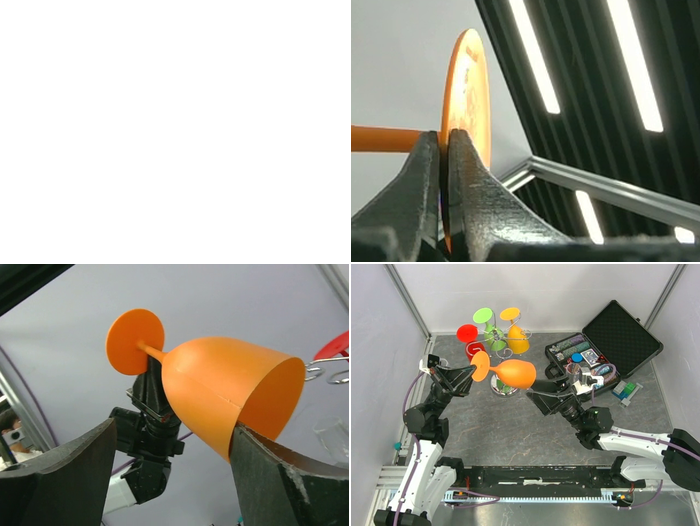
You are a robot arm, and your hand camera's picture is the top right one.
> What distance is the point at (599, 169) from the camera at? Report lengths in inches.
117.0 inches
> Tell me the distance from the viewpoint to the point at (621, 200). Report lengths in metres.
0.882 metres
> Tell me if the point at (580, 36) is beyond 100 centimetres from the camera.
yes
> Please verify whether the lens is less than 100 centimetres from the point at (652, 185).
no
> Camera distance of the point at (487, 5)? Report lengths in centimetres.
295.7 centimetres
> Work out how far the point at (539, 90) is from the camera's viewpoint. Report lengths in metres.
2.962 metres
